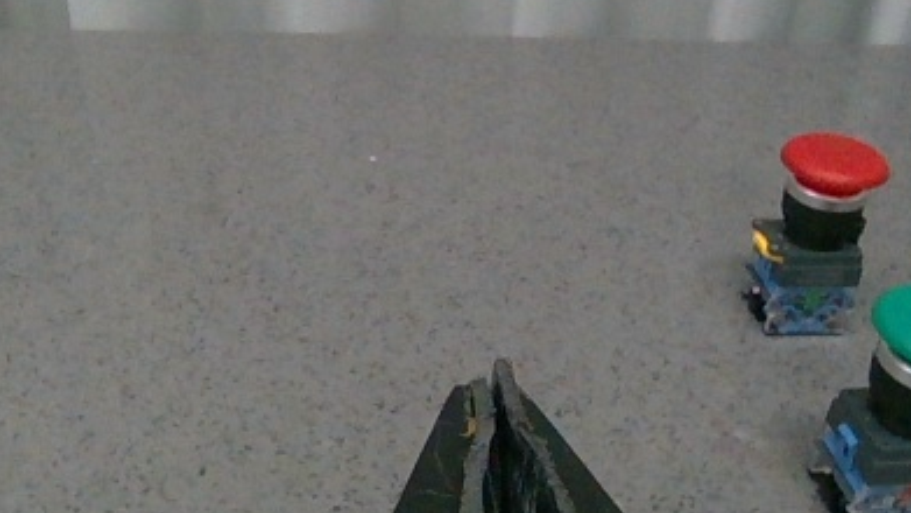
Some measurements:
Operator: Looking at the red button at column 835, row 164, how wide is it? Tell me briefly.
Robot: Around 1.5 in across.
